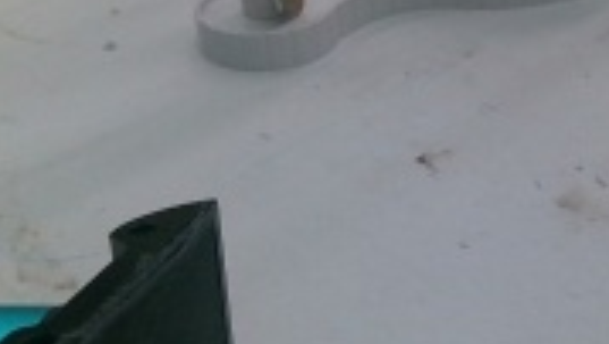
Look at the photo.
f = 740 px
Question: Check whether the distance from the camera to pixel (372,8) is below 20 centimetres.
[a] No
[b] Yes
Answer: a

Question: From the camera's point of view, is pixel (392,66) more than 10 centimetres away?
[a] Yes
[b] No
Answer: a

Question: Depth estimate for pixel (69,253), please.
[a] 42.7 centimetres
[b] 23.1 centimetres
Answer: b

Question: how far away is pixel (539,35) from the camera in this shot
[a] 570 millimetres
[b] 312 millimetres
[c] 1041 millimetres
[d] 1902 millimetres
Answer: b

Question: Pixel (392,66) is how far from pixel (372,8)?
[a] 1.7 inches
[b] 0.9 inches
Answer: a

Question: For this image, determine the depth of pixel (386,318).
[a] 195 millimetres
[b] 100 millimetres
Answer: a

